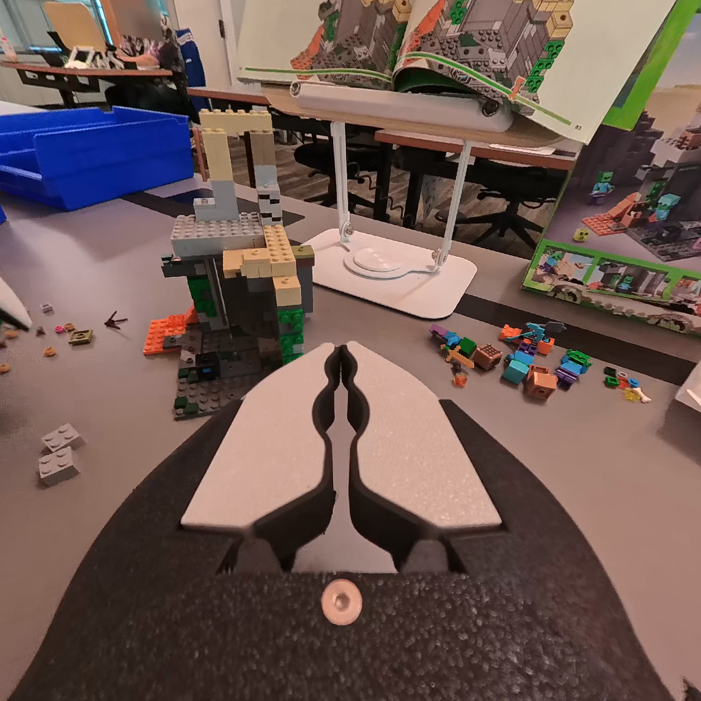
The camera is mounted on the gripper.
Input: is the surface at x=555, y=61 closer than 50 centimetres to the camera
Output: yes
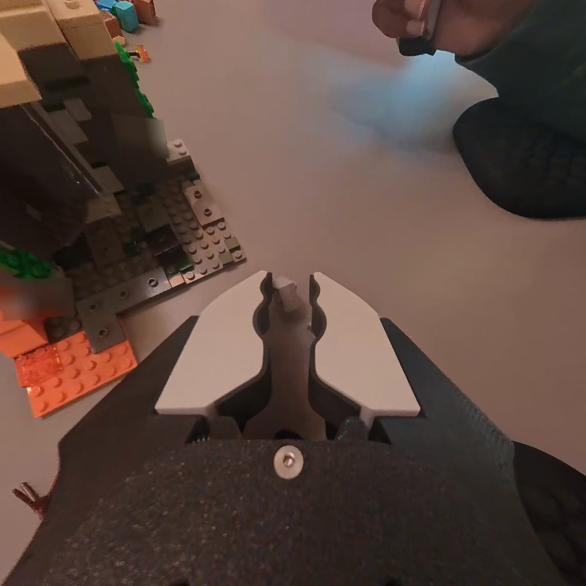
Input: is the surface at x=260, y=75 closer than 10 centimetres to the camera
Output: no
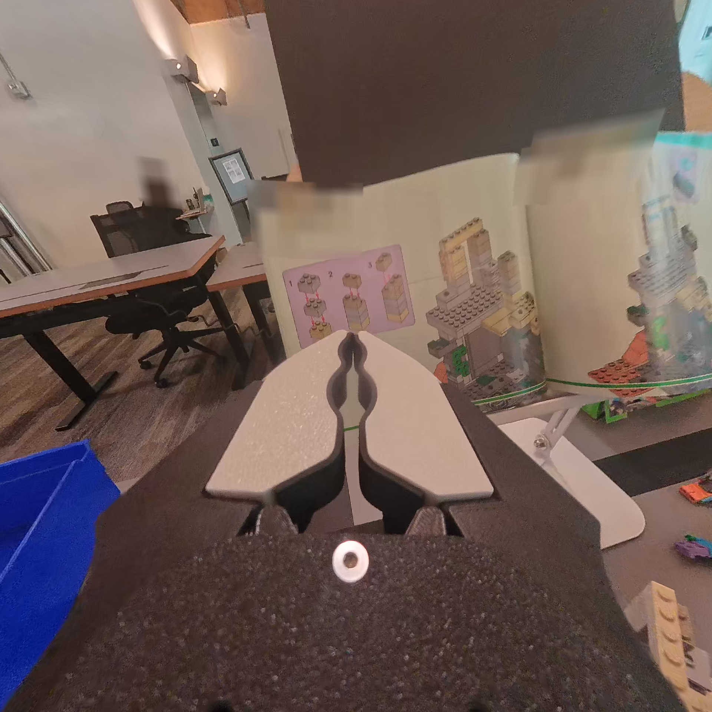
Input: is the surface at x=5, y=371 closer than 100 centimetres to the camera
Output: no
